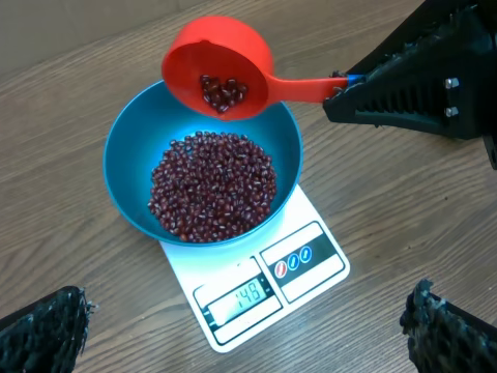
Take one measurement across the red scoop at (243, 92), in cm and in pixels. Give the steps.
Real size ≈ 5.0 cm
Opposite edges: (229, 120), (268, 47)
Size in pixels = sqrt((268 - 229)^2 + (120 - 47)^2) = 83 px
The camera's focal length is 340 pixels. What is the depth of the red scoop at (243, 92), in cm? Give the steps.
Distance from the camera = focal length * real size / size in pixels = 340 * 5.0 / 83 = 20.5 cm
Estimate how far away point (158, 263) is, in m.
0.346
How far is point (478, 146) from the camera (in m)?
0.401
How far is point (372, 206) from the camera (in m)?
0.371
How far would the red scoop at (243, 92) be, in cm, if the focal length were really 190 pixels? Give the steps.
Distance from the camera = focal length * real size / size in pixels = 190 * 5.0 / 83 = 11.4 cm
